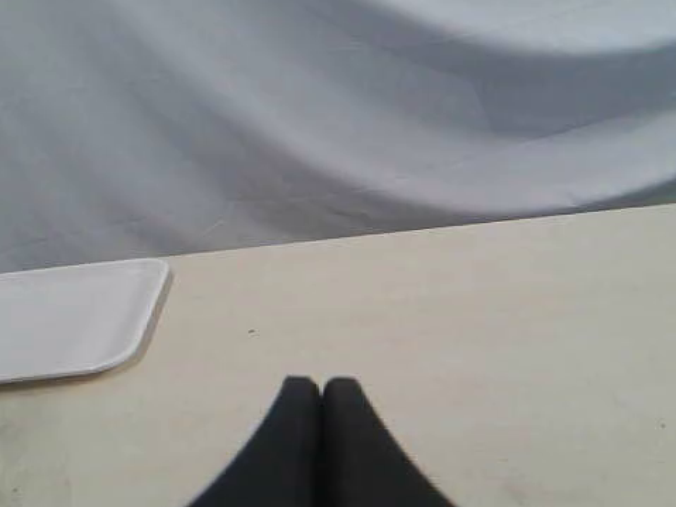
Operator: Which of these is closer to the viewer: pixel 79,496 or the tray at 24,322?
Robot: pixel 79,496
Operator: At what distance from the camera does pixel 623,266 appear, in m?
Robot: 0.616 meters
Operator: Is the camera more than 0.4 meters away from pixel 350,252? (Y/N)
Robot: Y
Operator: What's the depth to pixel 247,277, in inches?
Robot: 26.2 inches
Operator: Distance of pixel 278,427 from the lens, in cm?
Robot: 9.6 centimeters
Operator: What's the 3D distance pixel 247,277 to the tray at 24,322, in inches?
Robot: 8.1 inches
